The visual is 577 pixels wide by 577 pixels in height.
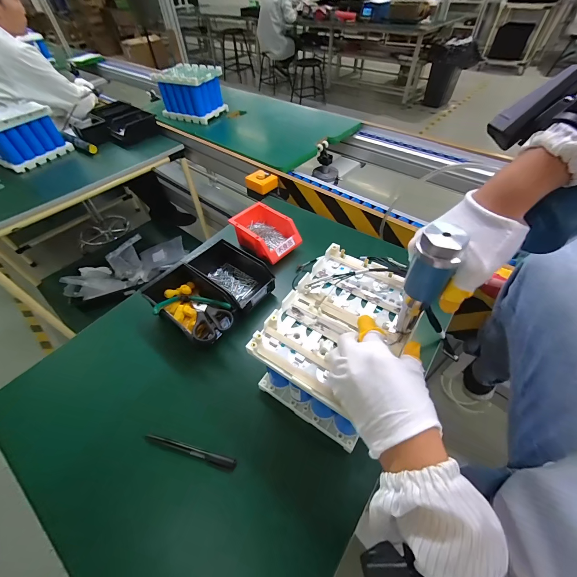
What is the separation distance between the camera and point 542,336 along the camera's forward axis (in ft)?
1.382

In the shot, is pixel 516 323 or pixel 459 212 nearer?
pixel 459 212

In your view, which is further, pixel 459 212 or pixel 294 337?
pixel 294 337

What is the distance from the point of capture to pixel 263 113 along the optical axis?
142.0cm

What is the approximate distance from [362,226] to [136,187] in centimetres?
163.7

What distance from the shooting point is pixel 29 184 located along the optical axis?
119.6 cm

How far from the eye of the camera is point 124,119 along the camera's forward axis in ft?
4.436

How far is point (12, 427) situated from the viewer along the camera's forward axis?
1.513 feet

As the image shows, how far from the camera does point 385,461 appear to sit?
24.6 cm

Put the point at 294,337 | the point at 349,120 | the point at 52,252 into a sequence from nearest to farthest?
the point at 294,337, the point at 349,120, the point at 52,252

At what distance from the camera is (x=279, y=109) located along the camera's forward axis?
1.423m

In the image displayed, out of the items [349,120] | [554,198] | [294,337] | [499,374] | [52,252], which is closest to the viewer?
[554,198]

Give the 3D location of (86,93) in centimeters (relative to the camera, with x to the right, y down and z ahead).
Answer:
(-113.8, -110.1, 154.6)

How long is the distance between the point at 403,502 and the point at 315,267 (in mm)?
316

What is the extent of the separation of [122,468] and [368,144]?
4.426ft

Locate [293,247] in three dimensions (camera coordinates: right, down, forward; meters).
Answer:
(0.013, -0.102, 0.693)

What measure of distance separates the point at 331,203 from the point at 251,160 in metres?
0.383

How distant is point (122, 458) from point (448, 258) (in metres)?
0.578

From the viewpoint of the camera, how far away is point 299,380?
1.098ft

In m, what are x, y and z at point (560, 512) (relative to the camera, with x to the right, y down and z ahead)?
(0.228, 0.187, 0.229)

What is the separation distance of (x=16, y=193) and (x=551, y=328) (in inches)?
70.89

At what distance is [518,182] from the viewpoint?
239 mm

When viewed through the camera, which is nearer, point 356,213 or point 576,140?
point 576,140
